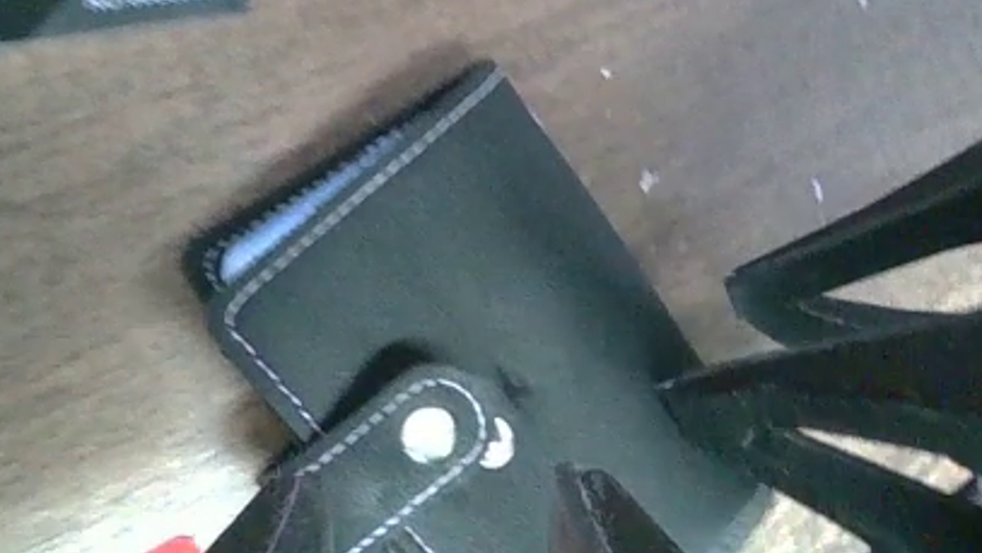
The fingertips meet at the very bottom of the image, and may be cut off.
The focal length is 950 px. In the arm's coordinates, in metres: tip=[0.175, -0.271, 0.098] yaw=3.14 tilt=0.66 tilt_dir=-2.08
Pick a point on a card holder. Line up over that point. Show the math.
Card holder: pixel (452, 252)
Where the gripper would land: (294, 440)
Error right in the image ~ 0.030 m
Error up in the image ~ 0.033 m
Image right, in the arm's axes = (cos(yaw), sin(yaw)) = (cos(3.14), sin(3.14)) = (-1.000, 0.002)
Image up, in the arm's axes = (-sin(yaw), cos(yaw)) = (-0.002, -1.000)
Move = error right * image right + error up * image up = 0.030 * (-1.000, 0.002) + 0.033 * (-0.002, -1.000) = (-0.030, -0.033) m
New position = tip + move = (0.175, -0.271) + (-0.030, -0.033) = (0.145, -0.304) m
Length of the move = sqrt((-0.030)**2 + (-0.033)**2) = 0.045 m
Lined up before moving (within 0.02 m)? 0.045 >= 0.02, so no
